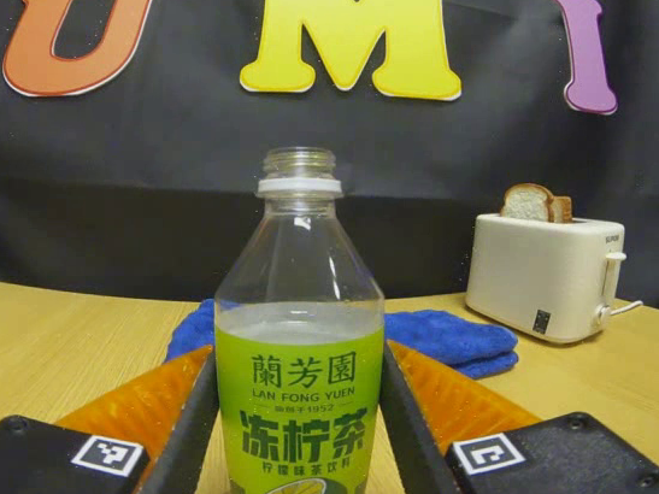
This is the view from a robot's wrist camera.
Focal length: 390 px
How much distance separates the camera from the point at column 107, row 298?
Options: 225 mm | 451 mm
451 mm
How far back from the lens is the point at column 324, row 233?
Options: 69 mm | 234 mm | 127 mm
127 mm
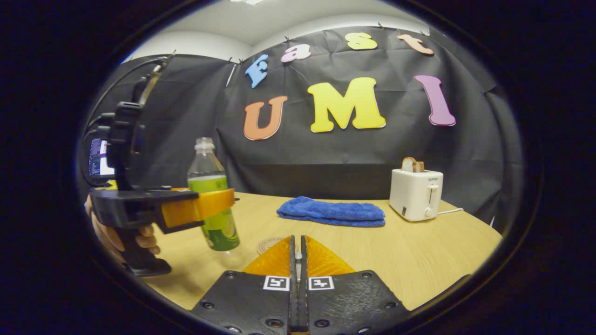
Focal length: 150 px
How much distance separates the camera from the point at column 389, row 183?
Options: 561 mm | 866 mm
561 mm
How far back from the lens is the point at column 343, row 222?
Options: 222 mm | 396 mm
396 mm
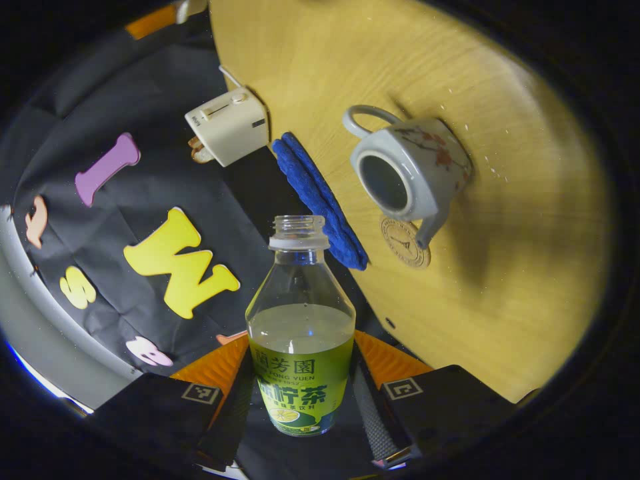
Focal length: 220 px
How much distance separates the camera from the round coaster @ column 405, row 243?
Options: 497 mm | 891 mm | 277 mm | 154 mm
277 mm
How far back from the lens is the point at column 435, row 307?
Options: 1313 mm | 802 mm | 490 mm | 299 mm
299 mm
